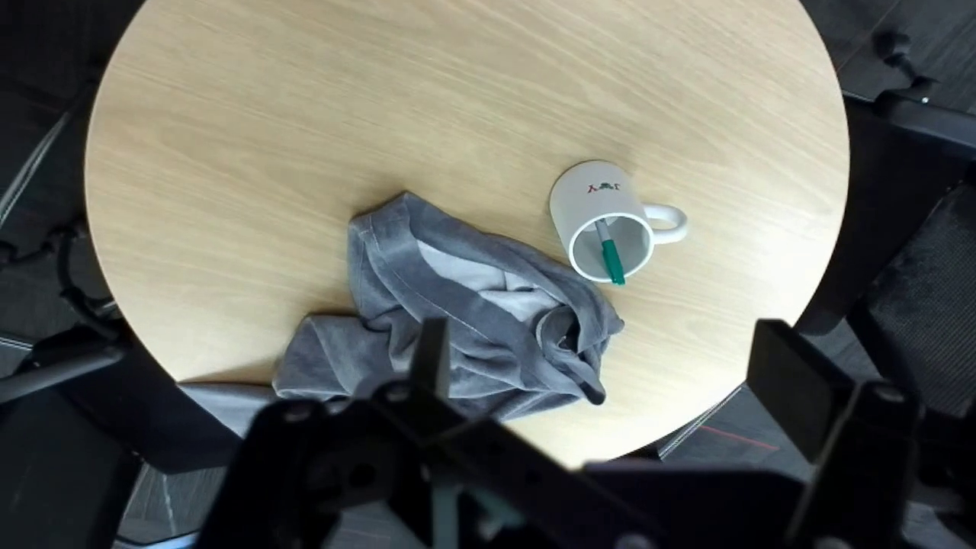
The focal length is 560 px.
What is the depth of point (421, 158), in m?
0.61
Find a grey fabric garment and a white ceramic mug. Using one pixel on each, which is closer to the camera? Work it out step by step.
Grey fabric garment: pixel (534, 321), depth ≈ 73.4 cm
White ceramic mug: pixel (595, 195), depth ≈ 56.5 cm
Comparison: 56.5 < 73.4
Answer: white ceramic mug
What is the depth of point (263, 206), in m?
0.63
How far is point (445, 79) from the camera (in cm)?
55.5
